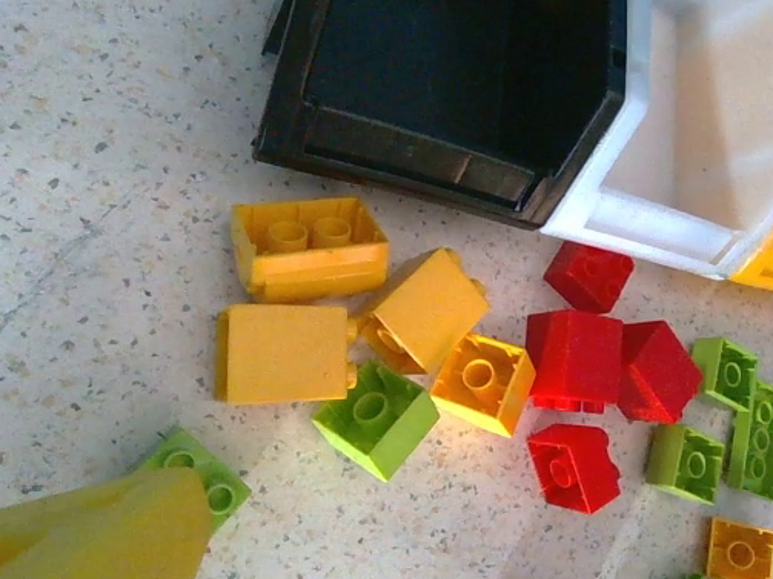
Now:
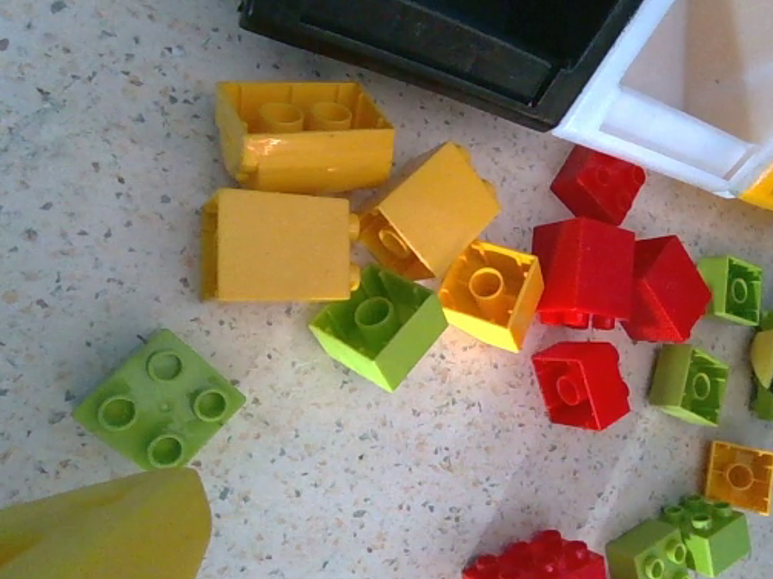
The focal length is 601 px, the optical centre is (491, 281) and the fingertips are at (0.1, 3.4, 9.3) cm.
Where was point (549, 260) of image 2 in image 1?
[540, 348]
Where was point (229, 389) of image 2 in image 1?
[236, 483]
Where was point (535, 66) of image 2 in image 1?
[520, 175]
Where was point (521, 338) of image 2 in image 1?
[514, 424]
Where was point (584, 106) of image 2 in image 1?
[568, 207]
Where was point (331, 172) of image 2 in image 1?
[331, 281]
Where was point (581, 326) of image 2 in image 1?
[573, 410]
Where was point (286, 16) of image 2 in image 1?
[292, 149]
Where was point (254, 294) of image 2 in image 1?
[259, 397]
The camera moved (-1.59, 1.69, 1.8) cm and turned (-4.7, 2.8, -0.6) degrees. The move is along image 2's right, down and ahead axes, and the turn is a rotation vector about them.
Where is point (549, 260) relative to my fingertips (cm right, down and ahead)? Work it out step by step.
Same point in image 1: (540, 348)
Lens distortion: small
With the camera's turn undone = (540, 348) rotated by (4.7, -2.8, 0.6) degrees = (510, 299)
Disparity in x = 510 − 549 = -39 px
Pixels from centre = 510 − 491 = 19 px
Depth = (focal length × move right − pixels from centre × move ahead) / disparity = (601 × (-1.59) − 19 × 1.8) / (-39) = (-955.59 − 34.2) / (-39) = -989.79 / (-39) = 25.4 cm
Right of the camera = (x − centre x) × depth / focal length = (549 − 491) × 25.4 / 601 = 2.5 cm
Down from the camera = (y − centre y) × depth / focal length = (260 − 281) × 25.4 / 601 = -0.9 cm
Offset = (right, down, depth) − fingertips = (2.5, -0.9, 25.4) − (0.1, 3.4, 9.3) = (2.4, -4.3, 16.1) cm
Between the fingers? no
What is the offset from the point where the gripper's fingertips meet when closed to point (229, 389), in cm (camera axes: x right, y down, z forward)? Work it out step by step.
Same point in image 1: (236, 483)
Lens distortion: small
With the camera's turn undone = (236, 483) rotated by (4.7, -2.8, 0.6) degrees = (205, 430)
Disparity in y = 430 − 389 = 41 px
Pixels from centre = 430 − 281 = 149 px
Depth = (focal length × move down − pixels from centre × move ahead) / disparity = (601 × 1.69 − 149 × 1.8) / 41 = (1015.69 − 268.2) / 41 = 747.49 / 41 = 18.2 cm
Right of the camera = (x − centre x) × depth / focal length = (229 − 491) × 18.2 / 601 = -7.9 cm
Down from the camera = (y − centre y) × depth / focal length = (389 − 281) × 18.2 / 601 = 3.3 cm
Offset = (right, down, depth) − fingertips = (-7.9, 3.3, 18.2) − (0.1, 3.4, 9.3) = (-8.0, -0.1, 8.9) cm
Between the fingers? no
